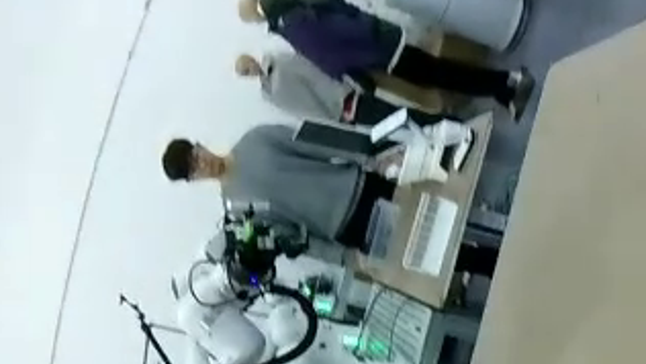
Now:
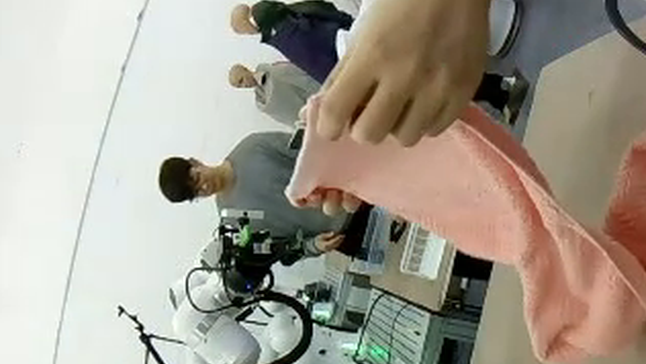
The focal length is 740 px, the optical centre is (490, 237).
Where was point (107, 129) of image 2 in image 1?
[112, 117]
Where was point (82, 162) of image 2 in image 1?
[87, 149]
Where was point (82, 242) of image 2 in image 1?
[85, 229]
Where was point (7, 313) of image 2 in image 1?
[8, 299]
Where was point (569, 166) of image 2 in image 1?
[575, 168]
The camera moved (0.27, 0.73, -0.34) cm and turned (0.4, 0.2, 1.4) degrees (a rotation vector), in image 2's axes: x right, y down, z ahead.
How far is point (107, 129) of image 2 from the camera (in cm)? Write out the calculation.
Same point in image 1: (112, 117)
Lens distortion: too large to triangulate
Depth by eye ≈ 362.7 cm
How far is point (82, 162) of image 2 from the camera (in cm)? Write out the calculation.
Same point in image 1: (87, 149)
Lens distortion: too large to triangulate
Depth by eye ≈ 358.0 cm
